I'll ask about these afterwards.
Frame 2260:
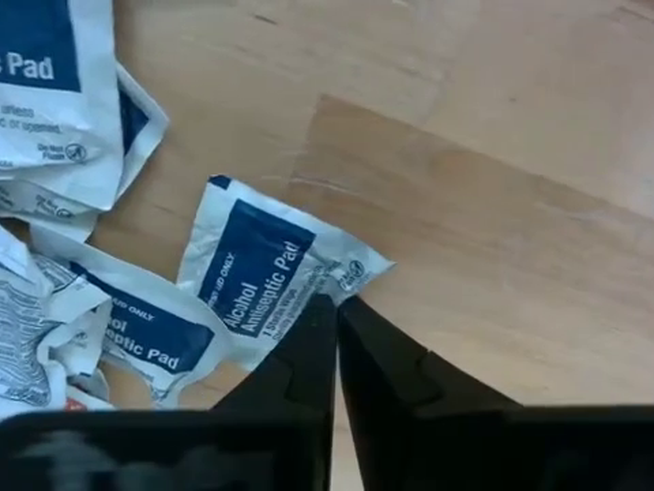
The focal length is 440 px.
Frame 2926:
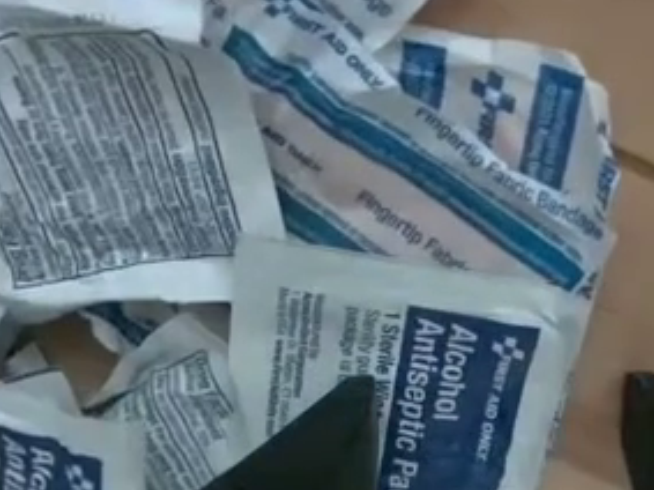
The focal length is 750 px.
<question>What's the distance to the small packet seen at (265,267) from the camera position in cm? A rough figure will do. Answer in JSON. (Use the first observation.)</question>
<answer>{"result_cm": 10}</answer>
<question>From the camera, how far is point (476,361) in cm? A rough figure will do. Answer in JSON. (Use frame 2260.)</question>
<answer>{"result_cm": 12}</answer>
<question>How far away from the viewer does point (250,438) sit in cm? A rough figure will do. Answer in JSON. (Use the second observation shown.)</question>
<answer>{"result_cm": 11}</answer>
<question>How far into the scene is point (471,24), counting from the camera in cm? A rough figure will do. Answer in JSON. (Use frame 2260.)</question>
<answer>{"result_cm": 8}</answer>
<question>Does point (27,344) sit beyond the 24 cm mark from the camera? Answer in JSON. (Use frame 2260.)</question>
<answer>{"result": false}</answer>
